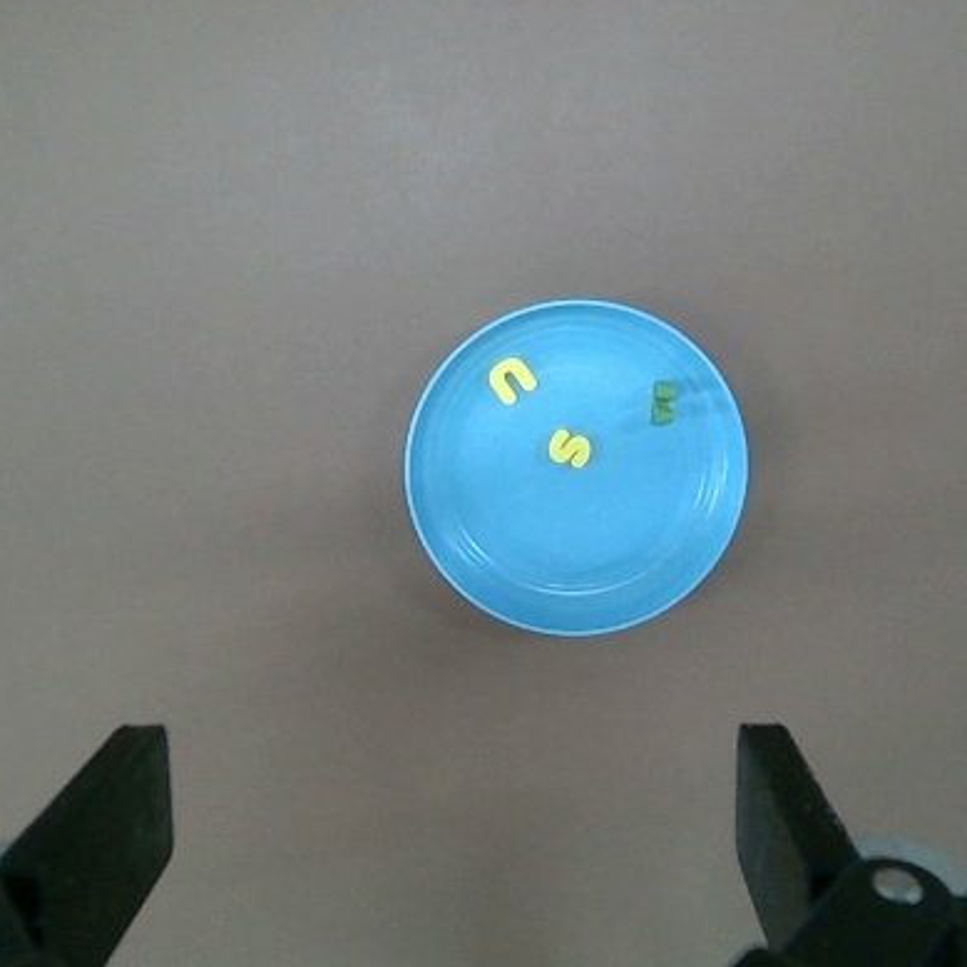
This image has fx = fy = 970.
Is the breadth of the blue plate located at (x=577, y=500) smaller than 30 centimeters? Yes
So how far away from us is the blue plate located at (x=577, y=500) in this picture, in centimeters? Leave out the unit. 57.4
